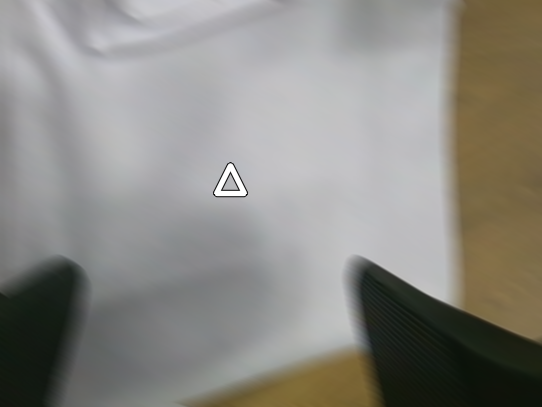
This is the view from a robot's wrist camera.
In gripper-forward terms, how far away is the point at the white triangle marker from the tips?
about 3.9 centimeters
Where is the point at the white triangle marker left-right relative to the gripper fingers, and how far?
right 0.5 centimeters
